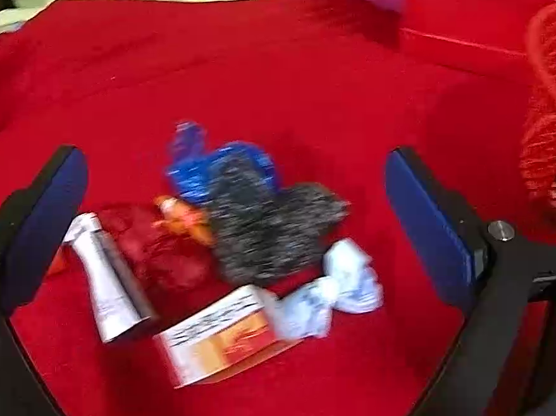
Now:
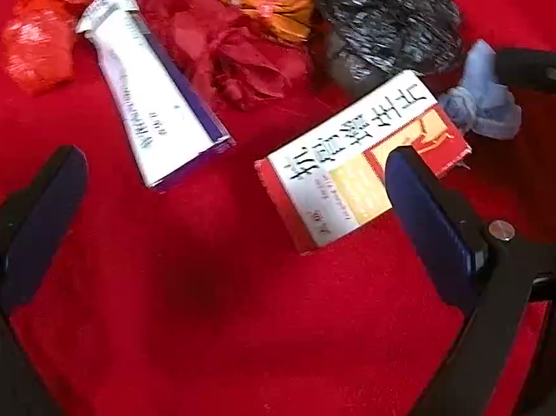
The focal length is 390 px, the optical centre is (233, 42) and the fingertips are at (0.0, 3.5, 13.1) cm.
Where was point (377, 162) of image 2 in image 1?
[220, 342]
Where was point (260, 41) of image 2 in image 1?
[182, 247]
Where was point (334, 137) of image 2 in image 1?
[198, 324]
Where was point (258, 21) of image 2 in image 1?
[183, 230]
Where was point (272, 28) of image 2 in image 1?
[193, 234]
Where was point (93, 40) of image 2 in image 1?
[74, 248]
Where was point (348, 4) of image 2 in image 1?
[224, 232]
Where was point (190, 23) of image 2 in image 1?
[133, 238]
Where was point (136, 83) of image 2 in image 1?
[97, 281]
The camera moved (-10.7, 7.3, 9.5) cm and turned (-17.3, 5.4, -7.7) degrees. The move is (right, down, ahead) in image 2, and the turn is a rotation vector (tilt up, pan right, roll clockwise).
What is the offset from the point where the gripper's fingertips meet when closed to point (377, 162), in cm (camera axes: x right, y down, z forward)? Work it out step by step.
In image 1: (220, 342)
Lens distortion: too large to triangulate
Depth ~ 14.3 cm
Right of the camera ~ 5.7 cm
Down from the camera ~ 4.8 cm
Offset = (right, down, depth) - fingertips = (5.7, 4.8, 14.3) - (0.0, 3.5, 13.1) = (5.7, 1.3, 1.2) cm
Between the fingers? no
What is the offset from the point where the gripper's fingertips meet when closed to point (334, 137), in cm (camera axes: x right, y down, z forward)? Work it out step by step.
In image 1: (198, 324)
Lens distortion: too large to triangulate
Depth ~ 15.6 cm
Right of the camera ~ 4.2 cm
Down from the camera ~ 4.0 cm
Offset = (right, down, depth) - fingertips = (4.2, 4.0, 15.6) - (0.0, 3.5, 13.1) = (4.2, 0.5, 2.5) cm
Between the fingers? no
